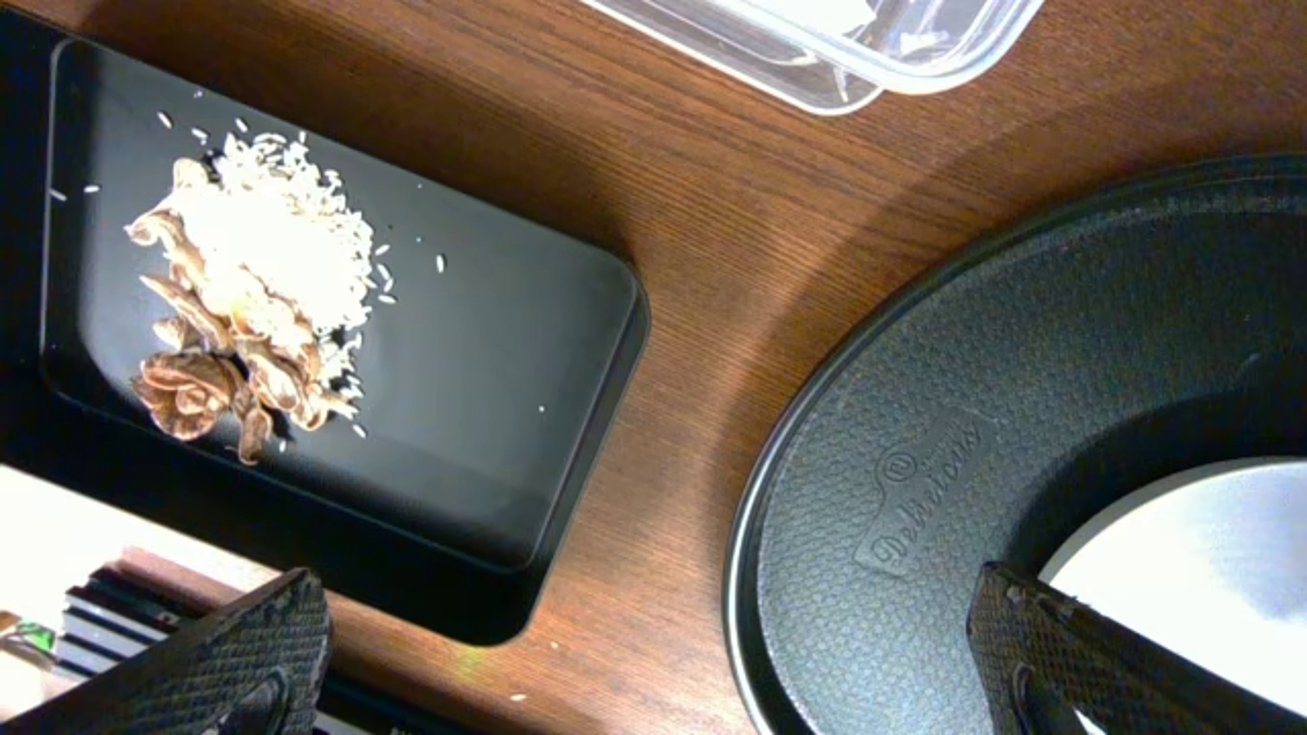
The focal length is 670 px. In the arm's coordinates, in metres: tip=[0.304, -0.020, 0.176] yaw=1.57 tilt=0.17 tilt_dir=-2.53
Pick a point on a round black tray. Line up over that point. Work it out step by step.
Round black tray: pixel (1083, 364)
Going straight down, the gripper lands at: (698, 310)
Offset right in the picture ≈ 0.152 m
Offset up in the picture ≈ -0.016 m
Picture right, in the arm's axes = (cos(yaw), sin(yaw)) = (cos(1.57), sin(1.57)) = (0.001, 1.000)
Picture up, in the arm's axes = (-sin(yaw), cos(yaw)) = (-1.000, 0.001)
Move = offset right × picture right + offset up × picture up = 0.152 × (0.001, 1.000) + (-0.016) × (-1.000, 0.001) = (0.016, 0.152) m
Target = tip + move = (0.304, -0.020) + (0.016, 0.152) = (0.320, 0.132) m
Distance to move = √(0.016² + 0.152²) = 0.153 m
Lined up before moving (within 0.02 m)? 0.153 ≥ 0.02, so no
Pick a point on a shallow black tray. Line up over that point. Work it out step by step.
Shallow black tray: pixel (419, 509)
Going straight down, the gripper lands at: (698, 310)
Offset right in the picture ≈ -0.129 m
Offset up in the picture ≈ -0.101 m
Picture right, in the arm's axes = (cos(yaw), sin(yaw)) = (cos(1.57), sin(1.57)) = (0.001, 1.000)
Picture up, in the arm's axes = (-sin(yaw), cos(yaw)) = (-1.000, 0.001)
Move = offset right × picture right + offset up × picture up = -0.129 × (0.001, 1.000) + (-0.101) × (-1.000, 0.001) = (0.101, -0.129) m
Target = tip + move = (0.304, -0.020) + (0.101, -0.129) = (0.405, -0.149) m
Distance to move = √(0.101² + (-0.129)²) = 0.164 m
Lined up before moving (within 0.02 m)? 0.164 ≥ 0.02, so no
